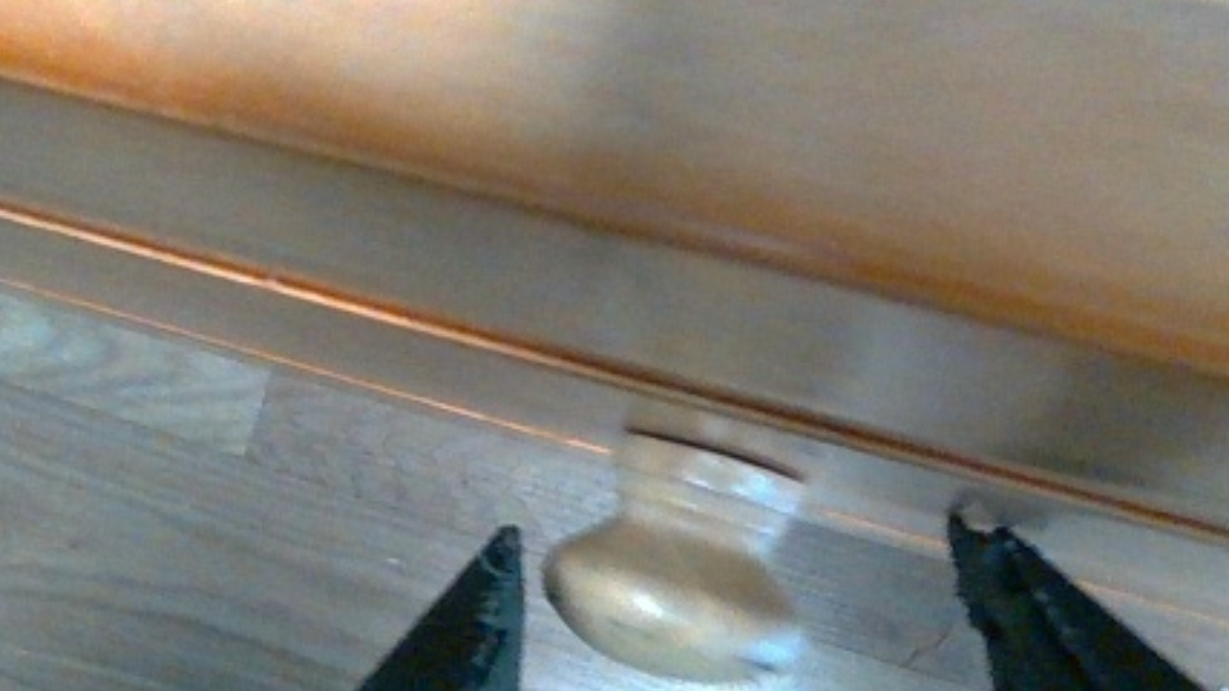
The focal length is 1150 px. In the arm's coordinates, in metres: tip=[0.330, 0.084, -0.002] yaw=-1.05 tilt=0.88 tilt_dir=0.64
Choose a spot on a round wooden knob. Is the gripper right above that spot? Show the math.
Round wooden knob: at (674, 588)
Spot straight below the gripper: (732, 559)
Offset right in the image ≈ -0.005 m
Offset up in the image ≈ -0.002 m
Image right, in the arm's axes = (cos(yaw), sin(yaw)) = (cos(-1.05), sin(-1.05)) = (0.498, -0.867)
Image up, in the arm's axes = (-sin(yaw), cos(yaw)) = (0.867, 0.498)
Move = offset right * image right + offset up * image up = -0.005 * (0.498, -0.867) + (-0.002) * (0.867, 0.498) = (-0.004, 0.003) m
Goal = tip + move = (0.330, 0.084) + (-0.004, 0.003) = (0.326, 0.087) m
Distance to move = sqrt((-0.004)^2 + 0.003^2) = 0.005 m
Lined up (within 0.02 m)? 0.005 < 0.02, so yes
